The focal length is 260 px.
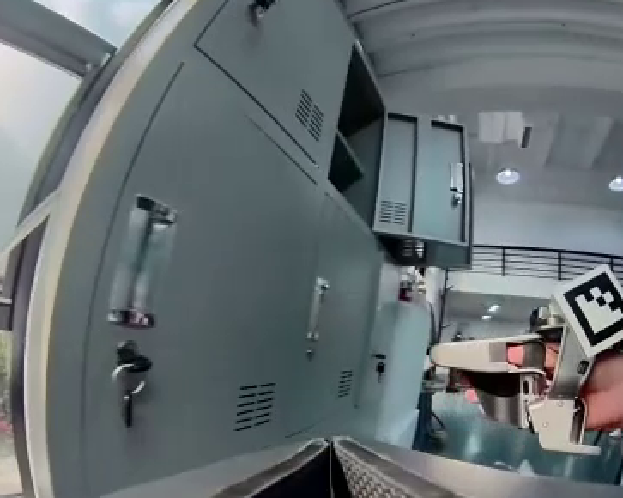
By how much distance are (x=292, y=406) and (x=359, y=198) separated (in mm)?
574

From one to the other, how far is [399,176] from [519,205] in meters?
5.817

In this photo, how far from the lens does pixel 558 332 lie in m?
0.156

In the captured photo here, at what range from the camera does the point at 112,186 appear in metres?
0.186

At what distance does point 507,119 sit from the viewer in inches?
145.29

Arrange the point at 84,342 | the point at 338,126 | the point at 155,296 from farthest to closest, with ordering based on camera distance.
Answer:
1. the point at 338,126
2. the point at 155,296
3. the point at 84,342

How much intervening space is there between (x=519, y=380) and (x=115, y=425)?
379 mm

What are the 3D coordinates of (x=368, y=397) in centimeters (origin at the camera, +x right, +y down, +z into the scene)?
(16.2, 41.4, 63.8)

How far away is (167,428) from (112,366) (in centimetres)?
8.6

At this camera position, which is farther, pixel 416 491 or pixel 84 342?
pixel 84 342

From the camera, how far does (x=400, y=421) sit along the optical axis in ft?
2.893

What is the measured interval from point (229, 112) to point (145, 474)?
1.285 feet

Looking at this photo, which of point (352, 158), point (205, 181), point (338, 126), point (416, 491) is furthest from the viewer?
point (338, 126)

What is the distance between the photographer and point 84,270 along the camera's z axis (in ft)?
0.534

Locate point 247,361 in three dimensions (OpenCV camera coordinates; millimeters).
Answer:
(-81, 137, 296)

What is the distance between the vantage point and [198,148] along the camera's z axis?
0.258 m

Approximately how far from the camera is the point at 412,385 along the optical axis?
1.011 m

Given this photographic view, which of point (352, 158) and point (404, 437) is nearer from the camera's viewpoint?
point (352, 158)

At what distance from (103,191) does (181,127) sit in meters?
0.100

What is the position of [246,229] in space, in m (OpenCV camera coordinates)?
(-0.077, -0.025, 0.311)

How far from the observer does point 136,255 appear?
200 millimetres

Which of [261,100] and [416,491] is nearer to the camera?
[416,491]

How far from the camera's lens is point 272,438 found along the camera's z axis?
31.2 centimetres
